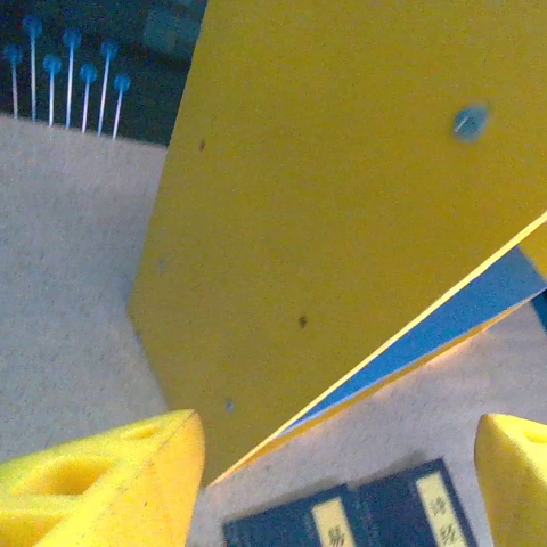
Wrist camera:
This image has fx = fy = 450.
Is the table books at pixel (390, 519) inside 0.2 m of the manipulator's finger tips? Return a boolean. -> False
